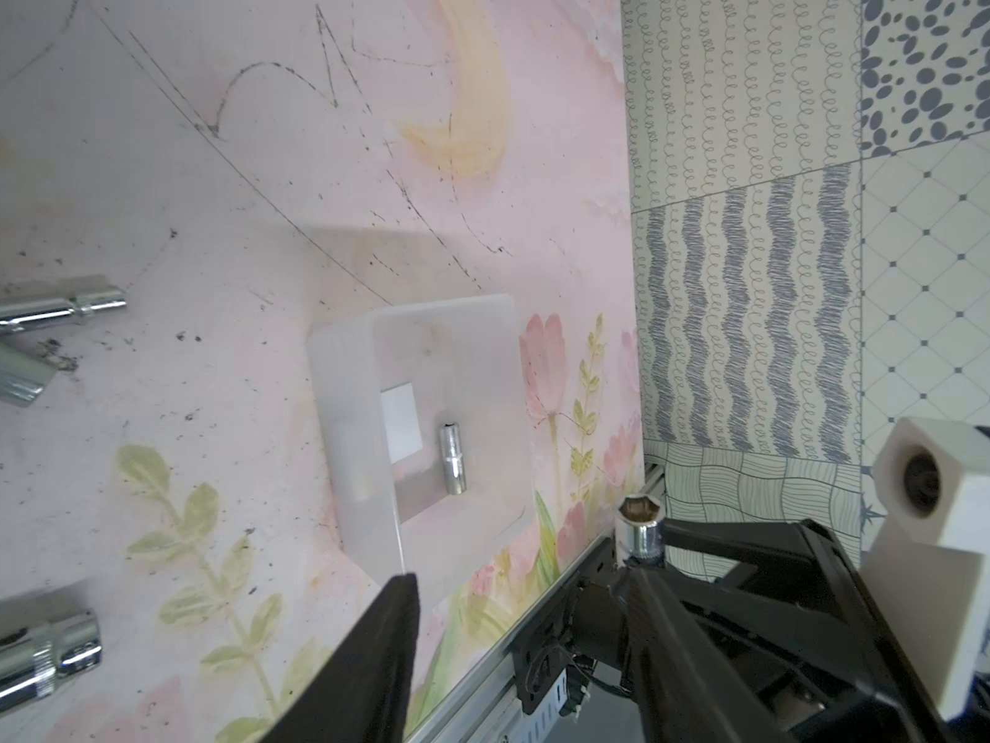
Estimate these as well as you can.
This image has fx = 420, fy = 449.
### From the fingertips, how far forward (along the gripper axis) is the shiny steel socket at (450, 434)?
7.3 inches.

### The shiny steel socket at (450, 434) left of the gripper?
Yes.

